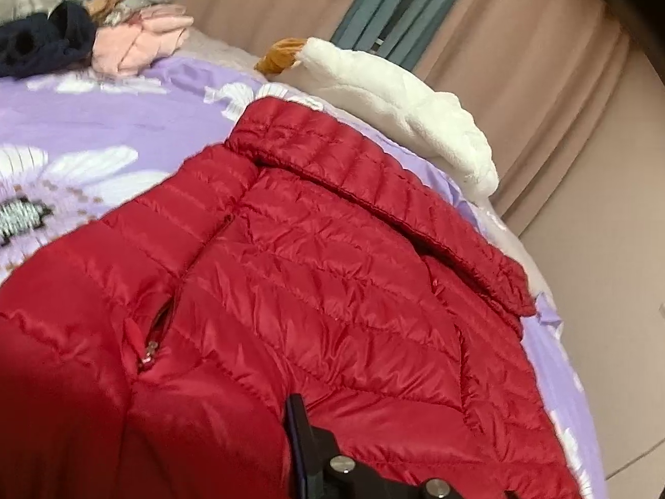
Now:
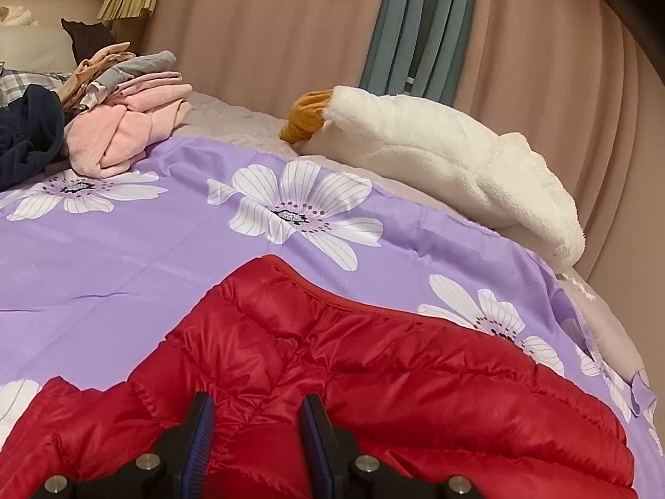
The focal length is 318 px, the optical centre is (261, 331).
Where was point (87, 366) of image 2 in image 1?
[151, 153]
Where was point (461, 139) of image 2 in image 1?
[399, 88]
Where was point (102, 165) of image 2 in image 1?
[119, 68]
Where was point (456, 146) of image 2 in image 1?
[394, 92]
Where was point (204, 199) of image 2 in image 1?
[200, 98]
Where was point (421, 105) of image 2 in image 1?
[375, 60]
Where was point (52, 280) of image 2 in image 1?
[112, 121]
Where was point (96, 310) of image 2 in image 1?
[148, 135]
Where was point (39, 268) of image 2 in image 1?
[98, 115]
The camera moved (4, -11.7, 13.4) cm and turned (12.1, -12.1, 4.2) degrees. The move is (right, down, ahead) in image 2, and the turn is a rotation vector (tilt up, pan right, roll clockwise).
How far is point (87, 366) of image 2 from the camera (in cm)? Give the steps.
In image 1: (151, 153)
Lens distortion: too large to triangulate
Estimated depth ≈ 15.0 cm
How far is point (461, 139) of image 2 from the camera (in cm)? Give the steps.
In image 1: (399, 88)
Lens distortion: too large to triangulate
Estimated depth ≈ 32.7 cm
